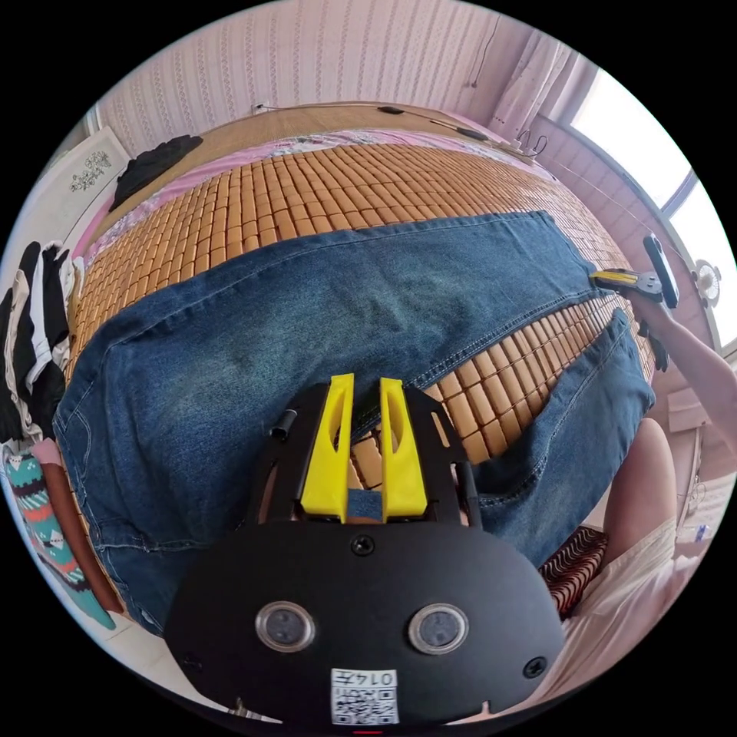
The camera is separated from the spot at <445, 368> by 21.5 cm.
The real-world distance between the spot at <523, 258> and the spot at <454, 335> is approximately 24.8 cm.
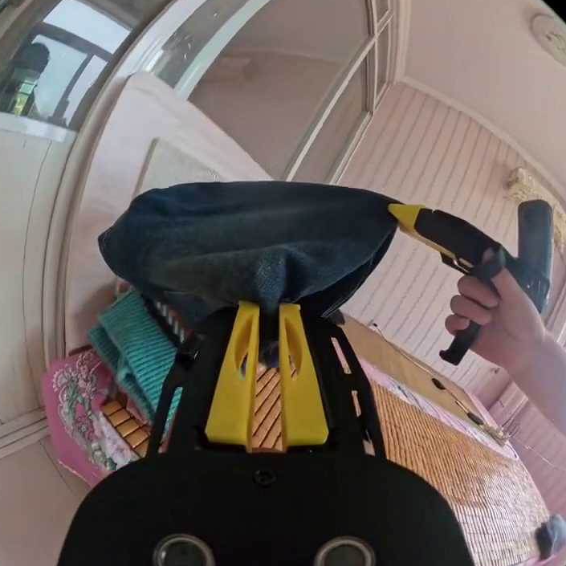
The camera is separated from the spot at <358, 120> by 167.8 cm.
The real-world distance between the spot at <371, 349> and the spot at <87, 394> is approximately 159.9 cm.
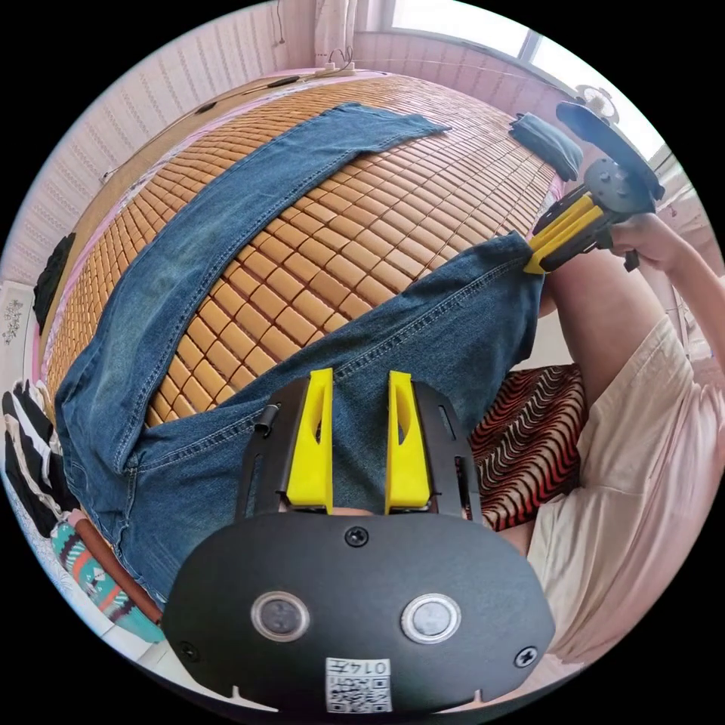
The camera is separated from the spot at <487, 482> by 28.0 cm.
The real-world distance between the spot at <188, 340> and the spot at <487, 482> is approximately 46.1 cm.
